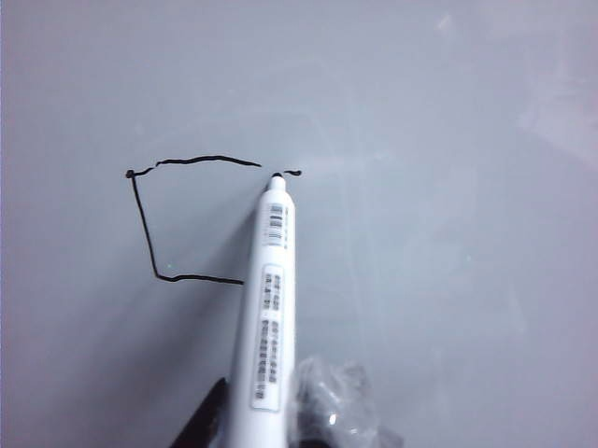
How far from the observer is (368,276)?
18.5cm

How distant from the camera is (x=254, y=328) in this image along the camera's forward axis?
100mm

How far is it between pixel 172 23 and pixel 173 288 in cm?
11.5

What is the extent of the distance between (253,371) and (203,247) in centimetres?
11.0

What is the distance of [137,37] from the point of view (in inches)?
6.42

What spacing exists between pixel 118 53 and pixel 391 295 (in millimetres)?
149

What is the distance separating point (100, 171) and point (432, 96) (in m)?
0.141

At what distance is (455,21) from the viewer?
14.6cm

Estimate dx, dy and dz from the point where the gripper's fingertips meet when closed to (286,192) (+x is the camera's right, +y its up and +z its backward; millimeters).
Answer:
(1, 50, -80)

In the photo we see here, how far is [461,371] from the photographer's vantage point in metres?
0.194

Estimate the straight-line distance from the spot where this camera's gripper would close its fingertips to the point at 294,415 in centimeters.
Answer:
1.4

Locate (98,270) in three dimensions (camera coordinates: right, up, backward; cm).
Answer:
(-9.9, -2.3, -20.5)

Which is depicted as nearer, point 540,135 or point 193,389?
point 540,135

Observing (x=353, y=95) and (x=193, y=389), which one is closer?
(x=353, y=95)

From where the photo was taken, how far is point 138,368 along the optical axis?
0.726ft

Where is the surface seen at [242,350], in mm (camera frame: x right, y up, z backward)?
(-14, -29, -96)

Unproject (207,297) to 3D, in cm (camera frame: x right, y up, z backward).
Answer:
(-4.6, -3.5, -20.1)

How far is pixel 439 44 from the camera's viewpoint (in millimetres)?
149

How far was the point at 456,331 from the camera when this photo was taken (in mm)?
187

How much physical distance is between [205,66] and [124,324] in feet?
0.433

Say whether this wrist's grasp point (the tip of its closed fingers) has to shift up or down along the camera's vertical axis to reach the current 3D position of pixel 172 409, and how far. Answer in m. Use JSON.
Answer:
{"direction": "down", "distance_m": 0.062}

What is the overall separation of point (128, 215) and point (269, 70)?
9.2 cm

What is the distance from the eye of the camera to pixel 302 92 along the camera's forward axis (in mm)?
162

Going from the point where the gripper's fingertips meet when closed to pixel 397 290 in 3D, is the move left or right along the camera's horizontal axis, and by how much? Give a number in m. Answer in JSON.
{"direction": "right", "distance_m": 0.049}
